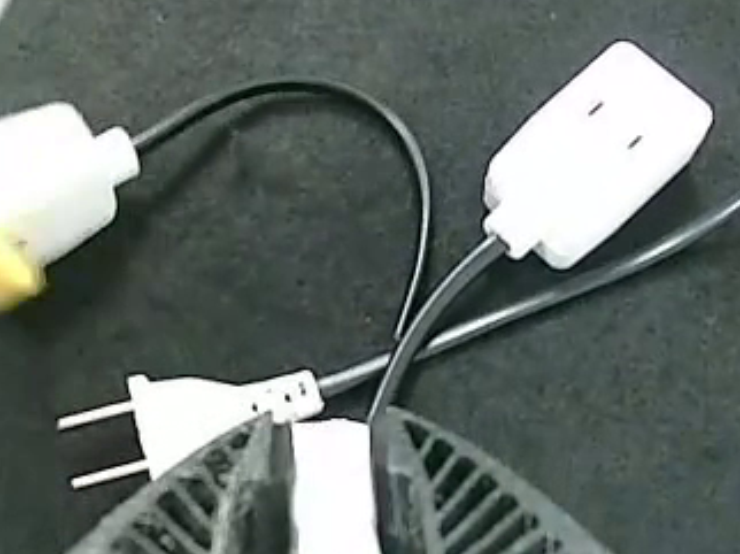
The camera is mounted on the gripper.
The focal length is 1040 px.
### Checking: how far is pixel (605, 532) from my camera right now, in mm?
216 millimeters.

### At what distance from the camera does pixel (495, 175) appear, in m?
0.237 meters.

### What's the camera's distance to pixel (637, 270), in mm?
241 millimeters.

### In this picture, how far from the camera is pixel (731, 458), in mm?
224 millimeters.

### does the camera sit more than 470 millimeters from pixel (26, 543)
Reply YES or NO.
NO.

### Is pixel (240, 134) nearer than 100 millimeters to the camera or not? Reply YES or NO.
NO.

